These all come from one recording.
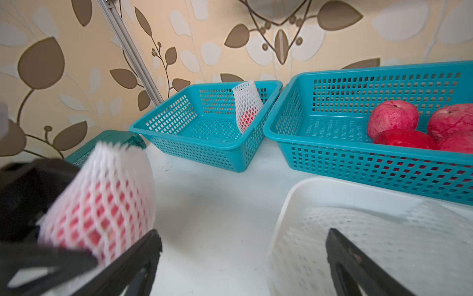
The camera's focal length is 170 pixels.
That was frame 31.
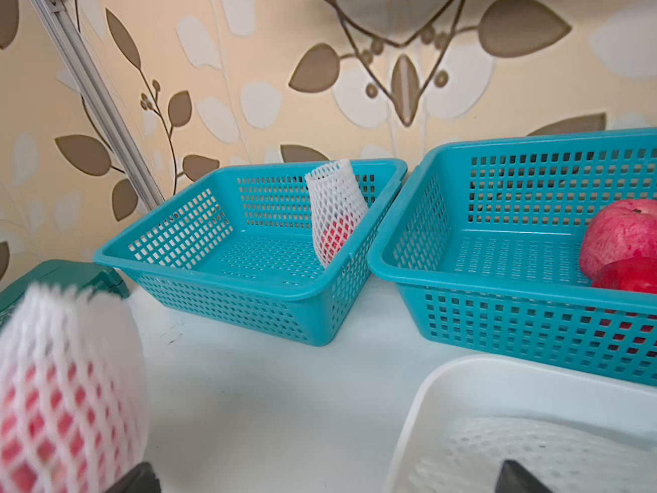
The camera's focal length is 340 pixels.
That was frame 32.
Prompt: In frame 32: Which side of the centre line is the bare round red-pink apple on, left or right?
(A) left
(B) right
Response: (B)

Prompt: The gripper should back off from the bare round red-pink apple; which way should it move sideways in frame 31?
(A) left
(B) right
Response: (A)

